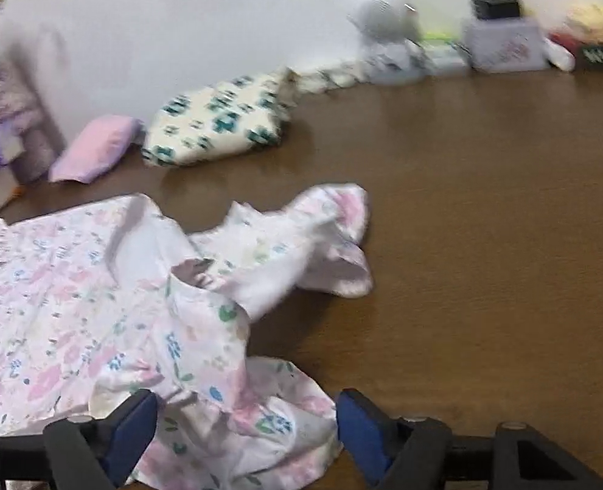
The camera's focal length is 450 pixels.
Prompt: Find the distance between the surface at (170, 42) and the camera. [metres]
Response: Somewhere near 0.668 metres.

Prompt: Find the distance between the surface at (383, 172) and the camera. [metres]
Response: Somewhere near 0.349 metres.

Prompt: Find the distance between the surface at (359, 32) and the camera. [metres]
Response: Somewhere near 0.611 metres.

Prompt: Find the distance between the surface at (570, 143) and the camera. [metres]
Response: Somewhere near 0.319 metres.

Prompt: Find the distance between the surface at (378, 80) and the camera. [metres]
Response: Somewhere near 0.588 metres.

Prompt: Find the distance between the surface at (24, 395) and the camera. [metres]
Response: Somewhere near 0.221 metres.

